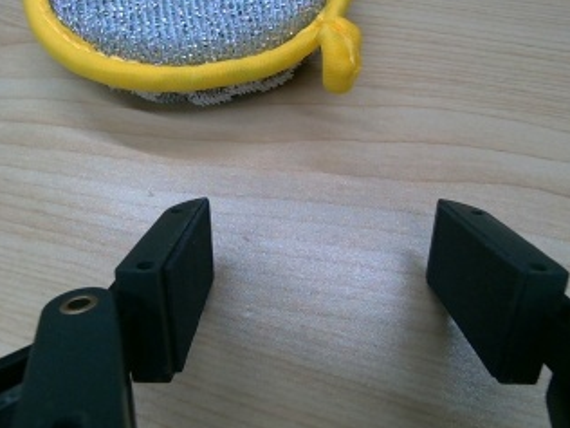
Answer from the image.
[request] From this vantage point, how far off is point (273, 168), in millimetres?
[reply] 126 mm, roughly.
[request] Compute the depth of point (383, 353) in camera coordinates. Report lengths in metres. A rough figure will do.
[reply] It's 0.10 m away.
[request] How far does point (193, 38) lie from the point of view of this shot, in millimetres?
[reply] It's 114 mm away.
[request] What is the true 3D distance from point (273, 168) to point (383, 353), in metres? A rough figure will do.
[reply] Estimated: 0.06 m.
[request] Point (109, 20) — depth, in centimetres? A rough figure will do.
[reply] Roughly 12 cm from the viewpoint.
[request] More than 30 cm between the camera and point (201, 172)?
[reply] No
